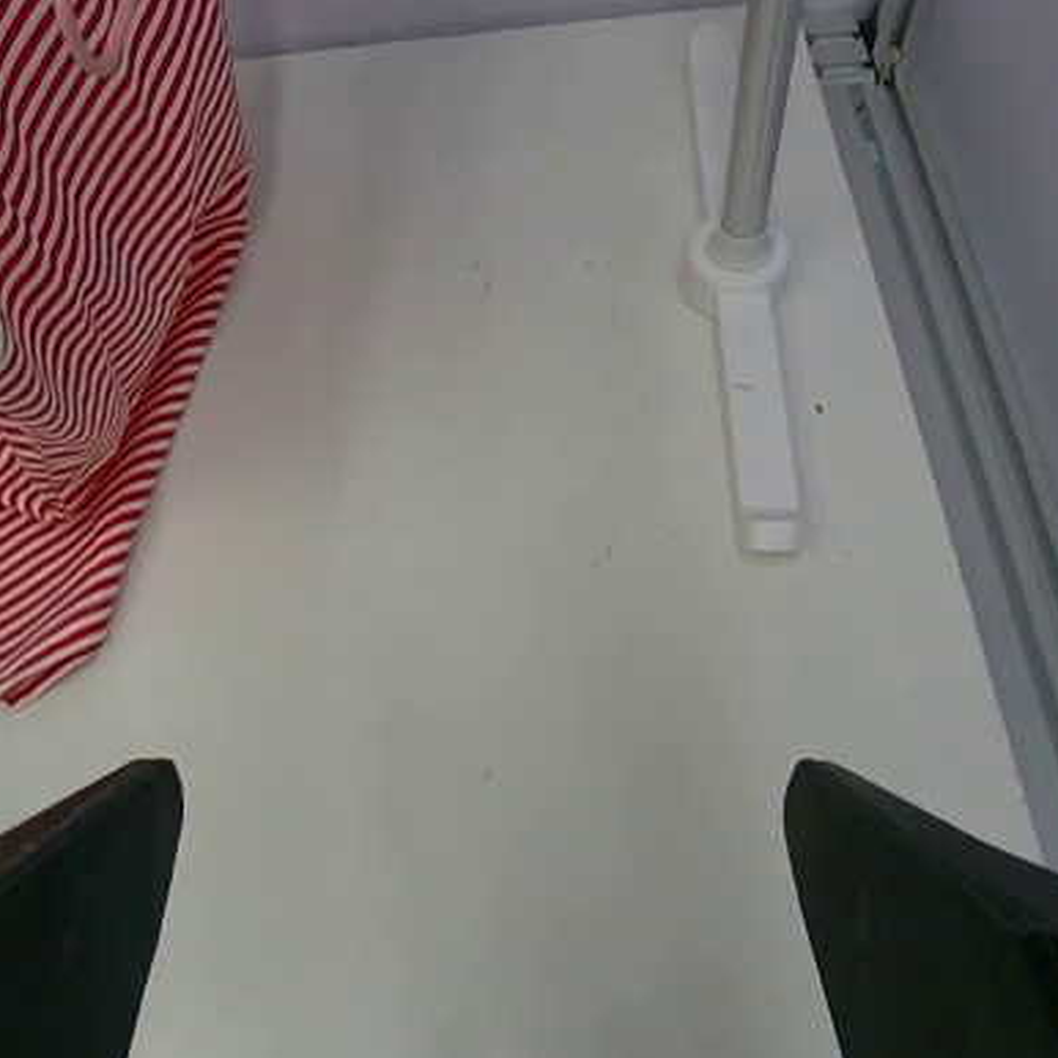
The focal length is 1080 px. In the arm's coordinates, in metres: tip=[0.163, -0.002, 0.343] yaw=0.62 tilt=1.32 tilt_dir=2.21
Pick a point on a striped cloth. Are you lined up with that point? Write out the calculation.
Striped cloth: pixel (61, 206)
Going straight down, the gripper lands at: (549, 1032)
Gap right in the picture ≈ -0.187 m
Gap up in the picture ≈ 0.304 m
Picture right, in the arm's axes = (cos(yaw), sin(yaw)) = (cos(0.62), sin(0.62)) = (0.814, 0.581)
Picture up, in the arm's axes = (-sin(yaw), cos(yaw)) = (-0.581, 0.814)
Move = gap right × picture right + gap up × picture up = -0.187 × (0.814, 0.581) + 0.304 × (-0.581, 0.814) = (-0.329, 0.139) m
New position = tip + move = (0.163, -0.002) + (-0.329, 0.139) = (-0.166, 0.137) m
Length of the move = √((-0.329)² + 0.139²) = 0.357 m
Lined up (within 0.02 m)? 0.357 ≥ 0.02, so no
